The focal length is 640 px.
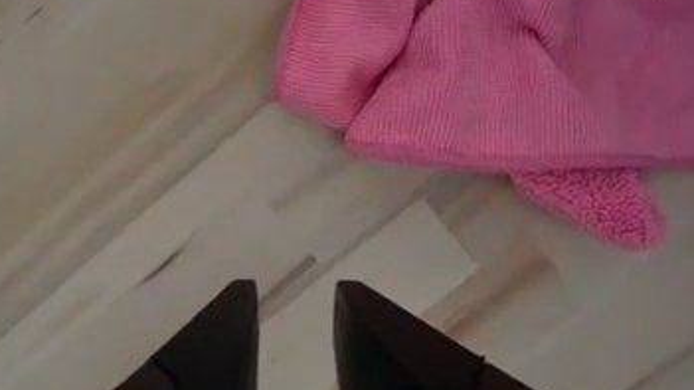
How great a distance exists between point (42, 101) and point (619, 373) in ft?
0.928

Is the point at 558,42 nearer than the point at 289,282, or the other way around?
the point at 558,42

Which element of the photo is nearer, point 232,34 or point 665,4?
point 232,34

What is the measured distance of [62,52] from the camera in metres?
0.241

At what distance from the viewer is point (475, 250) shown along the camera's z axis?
29.1 centimetres

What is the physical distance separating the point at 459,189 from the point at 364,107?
64 mm

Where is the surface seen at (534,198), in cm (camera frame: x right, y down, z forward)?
(7.2, 0.2, 26.6)

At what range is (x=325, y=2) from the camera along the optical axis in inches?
9.46

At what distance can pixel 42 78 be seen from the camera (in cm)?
24.1

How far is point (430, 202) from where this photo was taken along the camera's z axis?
0.283 m

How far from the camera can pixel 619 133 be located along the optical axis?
26.1 cm

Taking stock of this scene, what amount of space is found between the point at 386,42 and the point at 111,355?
17.2 cm

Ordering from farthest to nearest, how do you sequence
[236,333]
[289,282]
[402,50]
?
[289,282] → [402,50] → [236,333]

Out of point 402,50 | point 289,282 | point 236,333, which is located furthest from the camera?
point 289,282

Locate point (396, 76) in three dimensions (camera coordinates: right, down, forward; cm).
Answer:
(1.7, -4.4, 24.6)

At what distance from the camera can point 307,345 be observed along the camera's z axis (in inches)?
11.11

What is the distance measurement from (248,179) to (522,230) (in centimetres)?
12.2

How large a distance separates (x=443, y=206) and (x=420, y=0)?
0.289ft

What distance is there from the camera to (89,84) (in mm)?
245

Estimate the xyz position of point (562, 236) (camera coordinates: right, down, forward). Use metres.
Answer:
(0.092, 0.018, 0.298)

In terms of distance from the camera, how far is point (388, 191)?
278mm

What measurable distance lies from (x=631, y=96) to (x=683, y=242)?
78 millimetres
